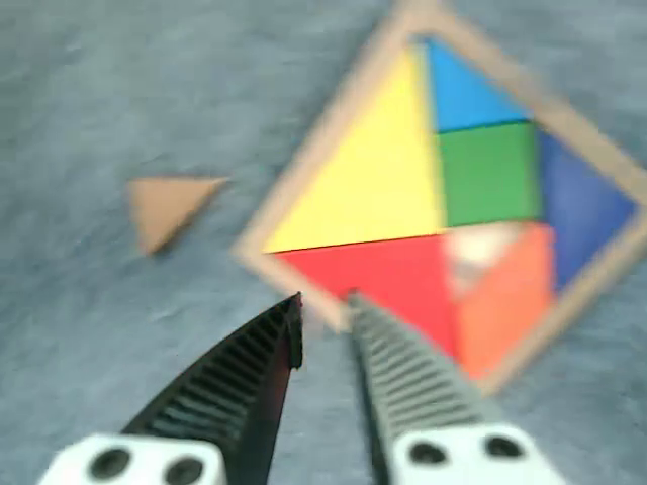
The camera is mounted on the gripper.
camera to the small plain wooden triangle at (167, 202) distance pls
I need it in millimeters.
It's 178mm away.
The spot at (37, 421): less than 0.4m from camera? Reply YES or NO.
YES
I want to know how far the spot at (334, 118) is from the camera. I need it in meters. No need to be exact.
Its depth is about 0.17m.
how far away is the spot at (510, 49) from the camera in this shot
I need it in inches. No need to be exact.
About 6in from the camera.
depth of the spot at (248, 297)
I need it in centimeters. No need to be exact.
Roughly 19cm.
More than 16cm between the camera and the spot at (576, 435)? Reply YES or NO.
YES
